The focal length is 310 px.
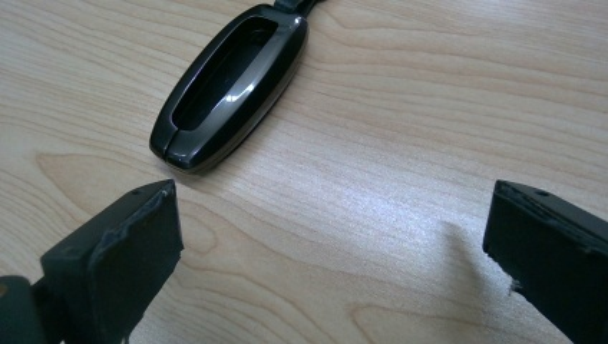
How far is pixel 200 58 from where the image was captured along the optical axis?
5.28 inches

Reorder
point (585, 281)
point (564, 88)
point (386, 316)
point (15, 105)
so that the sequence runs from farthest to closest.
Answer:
point (15, 105), point (564, 88), point (386, 316), point (585, 281)

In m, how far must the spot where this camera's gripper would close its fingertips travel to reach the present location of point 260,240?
0.03

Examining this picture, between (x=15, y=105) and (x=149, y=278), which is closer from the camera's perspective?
(x=149, y=278)

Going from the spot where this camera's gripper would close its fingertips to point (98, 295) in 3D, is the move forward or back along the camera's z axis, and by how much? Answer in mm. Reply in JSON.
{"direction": "back", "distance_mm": 57}

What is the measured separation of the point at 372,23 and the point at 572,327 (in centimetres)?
14.1

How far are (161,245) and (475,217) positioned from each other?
10.2 centimetres

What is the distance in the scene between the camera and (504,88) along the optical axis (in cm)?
13.0

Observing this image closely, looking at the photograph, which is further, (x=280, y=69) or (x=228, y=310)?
(x=280, y=69)

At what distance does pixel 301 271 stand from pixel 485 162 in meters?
0.08

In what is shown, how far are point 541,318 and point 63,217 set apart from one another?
7.14 inches

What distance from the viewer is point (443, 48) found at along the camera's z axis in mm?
143

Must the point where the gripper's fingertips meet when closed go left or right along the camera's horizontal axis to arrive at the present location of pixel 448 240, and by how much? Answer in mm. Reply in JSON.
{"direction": "right", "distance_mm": 42}

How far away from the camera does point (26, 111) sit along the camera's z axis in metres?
0.16

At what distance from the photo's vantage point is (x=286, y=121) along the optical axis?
137mm

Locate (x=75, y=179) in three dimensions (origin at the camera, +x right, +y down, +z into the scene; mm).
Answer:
(-102, 4, 138)

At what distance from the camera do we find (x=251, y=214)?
121mm

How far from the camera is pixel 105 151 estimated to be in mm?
143

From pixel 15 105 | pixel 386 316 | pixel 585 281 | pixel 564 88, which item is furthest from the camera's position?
pixel 15 105

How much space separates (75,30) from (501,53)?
0.23 m

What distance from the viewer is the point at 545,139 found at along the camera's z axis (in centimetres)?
11.9

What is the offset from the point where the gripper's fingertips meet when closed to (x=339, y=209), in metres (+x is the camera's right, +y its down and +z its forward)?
(0.005, 0.008, 0.005)

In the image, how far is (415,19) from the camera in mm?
152

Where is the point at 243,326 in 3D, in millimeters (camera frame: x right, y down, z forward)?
(-21, 53, 105)

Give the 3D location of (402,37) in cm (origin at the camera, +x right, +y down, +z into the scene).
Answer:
(4.7, -6.4, 14.8)
